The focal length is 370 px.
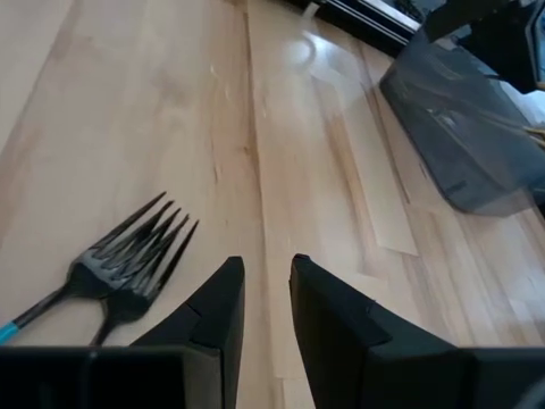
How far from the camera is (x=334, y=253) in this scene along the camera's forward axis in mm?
238

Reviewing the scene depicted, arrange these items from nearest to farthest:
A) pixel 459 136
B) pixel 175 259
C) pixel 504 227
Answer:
pixel 175 259 → pixel 459 136 → pixel 504 227

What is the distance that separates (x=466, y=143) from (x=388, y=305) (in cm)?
18.4

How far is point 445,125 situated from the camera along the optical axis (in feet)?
1.17

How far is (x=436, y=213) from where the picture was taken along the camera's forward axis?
13.16 inches

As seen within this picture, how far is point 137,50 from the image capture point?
243 mm

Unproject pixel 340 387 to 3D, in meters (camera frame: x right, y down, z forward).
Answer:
(0.013, 0.036, 0.074)

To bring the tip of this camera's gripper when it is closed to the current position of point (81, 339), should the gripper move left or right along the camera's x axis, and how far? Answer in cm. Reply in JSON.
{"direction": "left", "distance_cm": 7.4}

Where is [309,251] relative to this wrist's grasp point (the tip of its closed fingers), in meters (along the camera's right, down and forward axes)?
(0.022, 0.009, 0.117)

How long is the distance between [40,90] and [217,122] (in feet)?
0.35

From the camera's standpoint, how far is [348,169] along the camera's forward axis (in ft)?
0.98

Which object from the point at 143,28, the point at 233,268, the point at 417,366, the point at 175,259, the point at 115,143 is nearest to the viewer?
the point at 417,366

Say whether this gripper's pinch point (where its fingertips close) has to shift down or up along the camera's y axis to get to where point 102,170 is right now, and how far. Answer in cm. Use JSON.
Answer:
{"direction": "up", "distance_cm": 3.6}

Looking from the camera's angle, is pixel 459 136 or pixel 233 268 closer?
pixel 233 268

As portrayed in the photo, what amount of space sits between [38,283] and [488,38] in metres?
0.37

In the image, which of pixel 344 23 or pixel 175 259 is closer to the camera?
pixel 175 259

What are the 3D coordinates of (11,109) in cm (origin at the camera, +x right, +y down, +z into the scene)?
(-12.9, -4.7, 17.0)

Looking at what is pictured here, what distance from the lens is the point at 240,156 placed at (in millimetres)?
240

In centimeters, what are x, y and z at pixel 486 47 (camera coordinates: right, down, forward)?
(17.9, -13.2, 32.7)

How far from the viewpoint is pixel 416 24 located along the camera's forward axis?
0.55 metres

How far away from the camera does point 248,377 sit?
0.16 meters

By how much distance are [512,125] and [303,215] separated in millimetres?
197

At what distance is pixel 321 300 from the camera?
8.2cm

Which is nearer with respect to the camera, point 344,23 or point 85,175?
point 85,175

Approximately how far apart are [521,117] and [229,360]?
0.34 metres

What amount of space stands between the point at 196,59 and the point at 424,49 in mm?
235

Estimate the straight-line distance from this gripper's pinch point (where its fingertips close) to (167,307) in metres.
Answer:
0.07
